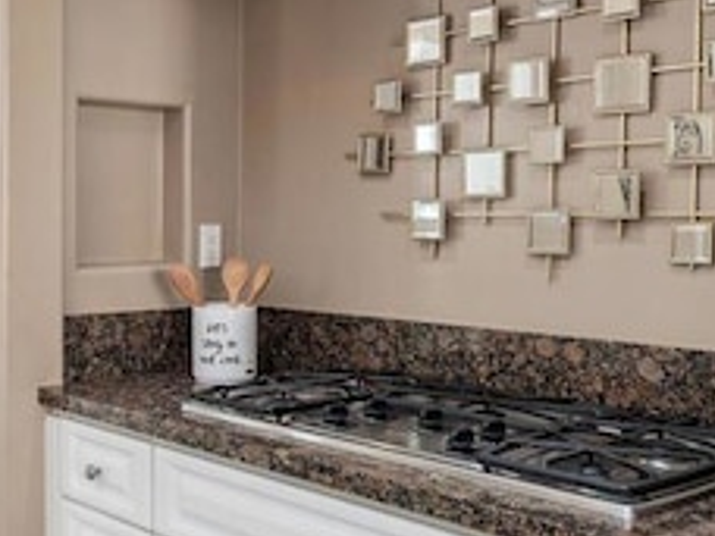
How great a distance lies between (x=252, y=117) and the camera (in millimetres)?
2492

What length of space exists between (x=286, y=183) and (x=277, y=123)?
0.15 metres

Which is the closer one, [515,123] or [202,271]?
[515,123]

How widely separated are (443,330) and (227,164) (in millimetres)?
733

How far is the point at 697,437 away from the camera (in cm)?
163

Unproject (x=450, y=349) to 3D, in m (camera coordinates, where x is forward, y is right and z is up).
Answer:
(2.12, 0.18, -0.16)

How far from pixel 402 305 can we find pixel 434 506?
0.86 m

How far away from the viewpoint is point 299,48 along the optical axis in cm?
239

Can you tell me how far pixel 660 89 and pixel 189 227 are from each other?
1.13 m

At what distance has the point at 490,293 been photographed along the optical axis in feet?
6.77

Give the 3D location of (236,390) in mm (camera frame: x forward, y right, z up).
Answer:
(1958, -245, -239)

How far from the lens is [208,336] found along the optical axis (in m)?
2.13

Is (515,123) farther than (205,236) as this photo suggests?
No

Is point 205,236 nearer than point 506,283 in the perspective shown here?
No

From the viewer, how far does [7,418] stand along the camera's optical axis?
79.3 inches

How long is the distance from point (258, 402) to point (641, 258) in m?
0.72

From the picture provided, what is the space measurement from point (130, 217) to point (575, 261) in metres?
1.03

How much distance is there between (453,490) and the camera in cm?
139

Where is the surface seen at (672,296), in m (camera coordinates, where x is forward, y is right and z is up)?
(1.83, 0.53, -0.04)

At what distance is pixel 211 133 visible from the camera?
2.45 m

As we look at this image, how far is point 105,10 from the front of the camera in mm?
2179
